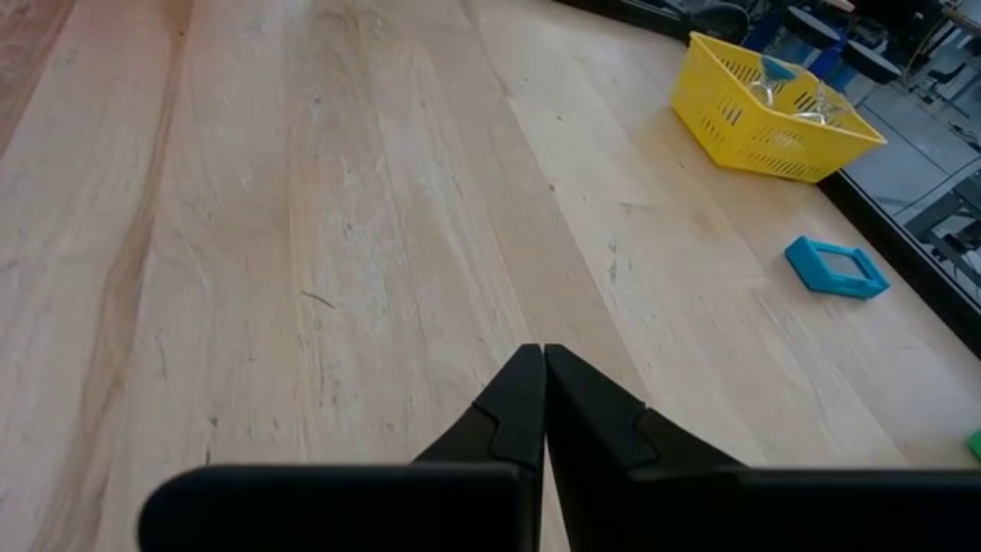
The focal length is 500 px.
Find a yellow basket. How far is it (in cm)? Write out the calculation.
Location: (761, 140)
Edges: (675, 88), (866, 150)
Span in pixels = √((866 - 675)² + (150 - 88)²) = 201 px
True span ≈ 16.1 cm
Distance from the camera = focal length · true span / span in pixels = 500 · 16.1 / 201 = 40.0 cm
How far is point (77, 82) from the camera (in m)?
0.209
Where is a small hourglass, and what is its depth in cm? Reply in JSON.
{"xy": [777, 74], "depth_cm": 40.1}
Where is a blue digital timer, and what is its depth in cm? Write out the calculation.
Location: (836, 269)
Edges: (786, 258), (887, 281)
Span in pixels = √((887 - 786)² + (281 - 258)²) = 104 px
True span ≈ 7.1 cm
Distance from the camera = focal length · true span / span in pixels = 500 · 7.1 / 104 = 34.1 cm
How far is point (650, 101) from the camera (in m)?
0.429
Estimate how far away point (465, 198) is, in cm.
25.4
